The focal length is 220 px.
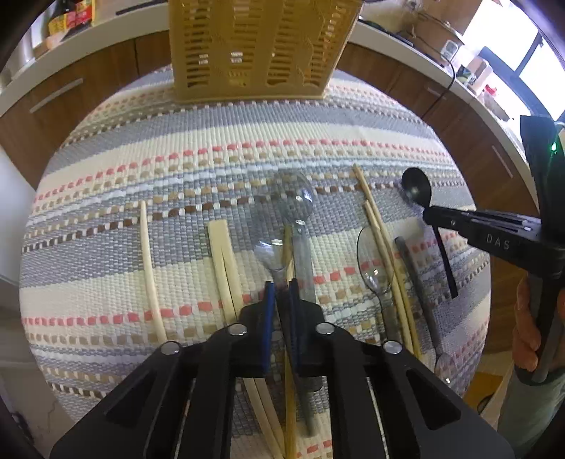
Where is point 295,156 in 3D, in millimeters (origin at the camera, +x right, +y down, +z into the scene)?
(12, -70, 186)

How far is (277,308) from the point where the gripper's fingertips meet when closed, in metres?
0.013

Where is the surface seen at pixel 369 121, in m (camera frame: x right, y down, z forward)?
(0.115, -0.148, 0.241)

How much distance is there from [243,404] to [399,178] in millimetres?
249

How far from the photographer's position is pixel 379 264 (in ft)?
0.529

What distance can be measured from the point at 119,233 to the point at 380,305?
20.4cm

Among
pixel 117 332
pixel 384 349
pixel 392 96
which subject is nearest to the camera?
pixel 384 349

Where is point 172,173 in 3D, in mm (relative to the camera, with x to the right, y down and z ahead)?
(-89, -49, 154)

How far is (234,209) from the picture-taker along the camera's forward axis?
0.154 meters

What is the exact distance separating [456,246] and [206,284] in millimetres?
259

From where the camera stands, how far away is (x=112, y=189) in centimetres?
13.8

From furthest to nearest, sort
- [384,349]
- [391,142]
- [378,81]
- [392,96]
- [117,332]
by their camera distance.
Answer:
[392,96], [378,81], [391,142], [117,332], [384,349]

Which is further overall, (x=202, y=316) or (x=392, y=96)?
(x=392, y=96)

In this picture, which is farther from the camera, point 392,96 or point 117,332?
point 392,96

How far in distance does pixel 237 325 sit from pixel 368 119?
0.281 metres

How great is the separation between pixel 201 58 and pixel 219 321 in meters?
0.226

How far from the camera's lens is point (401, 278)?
0.519 ft

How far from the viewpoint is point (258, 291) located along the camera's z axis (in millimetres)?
135

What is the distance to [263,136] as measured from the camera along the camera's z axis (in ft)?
0.617

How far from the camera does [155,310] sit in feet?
0.374

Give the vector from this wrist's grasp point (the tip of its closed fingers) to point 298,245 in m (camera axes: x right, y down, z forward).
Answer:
(0.012, -0.026, 0.022)

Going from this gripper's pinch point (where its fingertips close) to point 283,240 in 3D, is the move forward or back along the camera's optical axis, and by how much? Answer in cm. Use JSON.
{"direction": "forward", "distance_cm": 2.2}

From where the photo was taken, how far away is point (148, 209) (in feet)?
0.458

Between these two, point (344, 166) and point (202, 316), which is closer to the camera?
point (202, 316)

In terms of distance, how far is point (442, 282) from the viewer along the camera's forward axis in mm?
170

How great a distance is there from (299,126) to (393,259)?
15.8cm

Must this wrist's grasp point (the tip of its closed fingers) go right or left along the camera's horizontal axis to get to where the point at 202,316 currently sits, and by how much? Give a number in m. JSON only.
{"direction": "left", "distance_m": 0.049}
